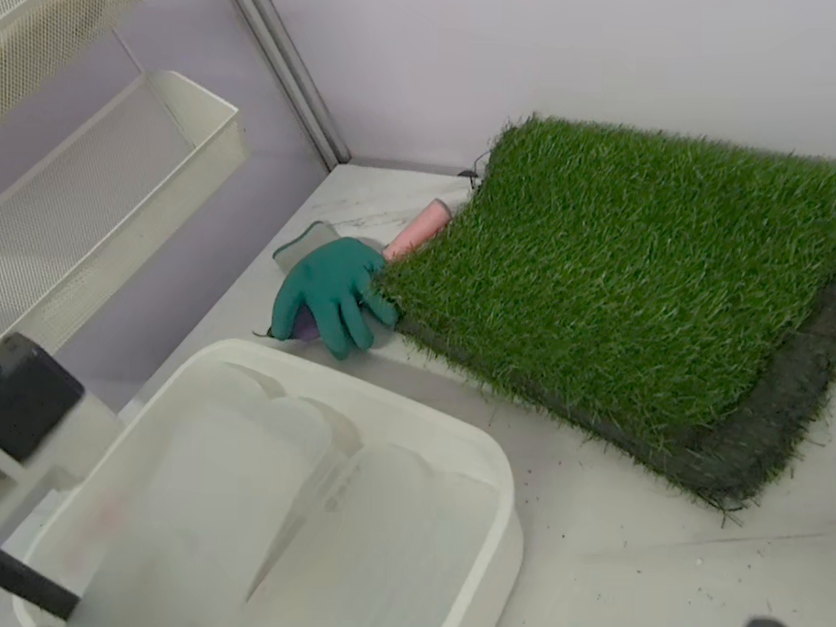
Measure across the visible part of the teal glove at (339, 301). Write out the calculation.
True span ≈ 11.2 cm
Edges: (325, 344), (359, 241)
Span in the image = sqrt((359 - 325)^2 + (344 - 241)^2) = 108 px
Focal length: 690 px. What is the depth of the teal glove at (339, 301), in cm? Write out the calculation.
Distance = focal length * true span / span in the image = 690 * 11.2 / 108 = 71.6 cm
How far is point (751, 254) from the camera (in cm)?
49.0
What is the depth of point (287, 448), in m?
0.32
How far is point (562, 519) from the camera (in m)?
0.45
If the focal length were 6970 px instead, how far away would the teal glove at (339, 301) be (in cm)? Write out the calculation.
Distance = focal length * true span / span in the image = 6970 * 11.2 / 108 = 722.8 cm
